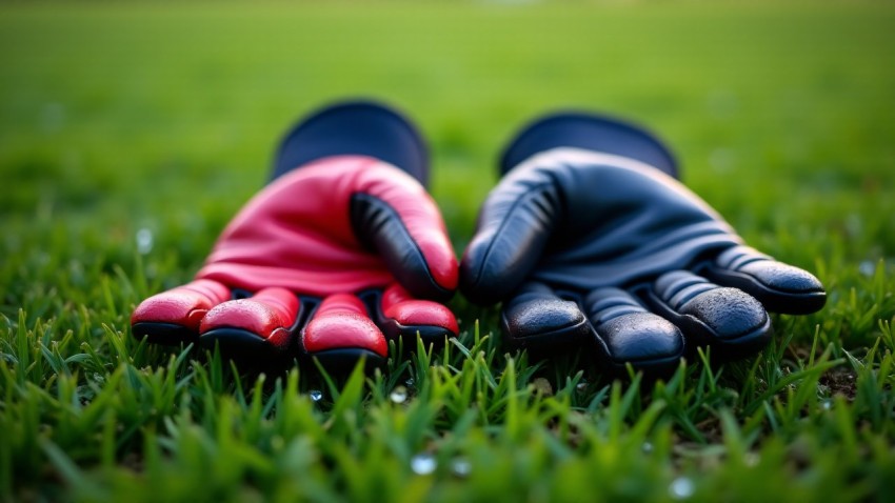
[INFO] the glove finger at (404,230) vs the pair of gloves (larger): the pair of gloves
[INFO] the glove finger at (404,230) distance to camera: 311 millimeters
[INFO] estimated width of the glove finger at (404,230): 31 millimeters
[INFO] distance camera to the red glove at (323,252): 339 millimeters
[INFO] dist the red glove at (323,252) to the black glove at (618,253): 130 millimeters
